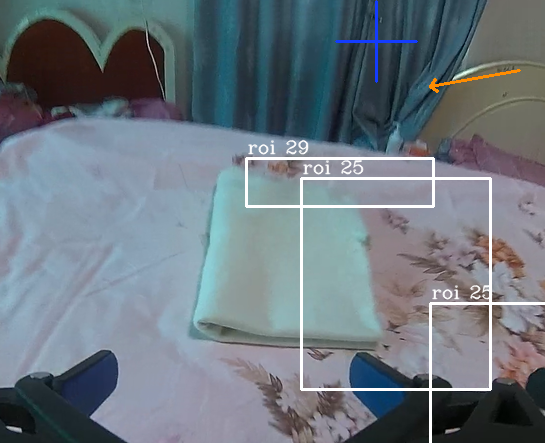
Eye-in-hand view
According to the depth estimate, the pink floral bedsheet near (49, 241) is 41.5 cm from the camera.
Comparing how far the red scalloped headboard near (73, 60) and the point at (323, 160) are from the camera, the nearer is the point at (323, 160).
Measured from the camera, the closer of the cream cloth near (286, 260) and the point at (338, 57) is the cream cloth near (286, 260).
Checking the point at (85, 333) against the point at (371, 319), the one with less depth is the point at (85, 333).
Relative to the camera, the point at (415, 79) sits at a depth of 163.1 cm.
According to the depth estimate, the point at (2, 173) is 51.1 cm from the camera.
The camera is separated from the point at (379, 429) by 6.8 cm.
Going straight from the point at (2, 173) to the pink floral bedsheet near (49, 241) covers 23.7 cm.
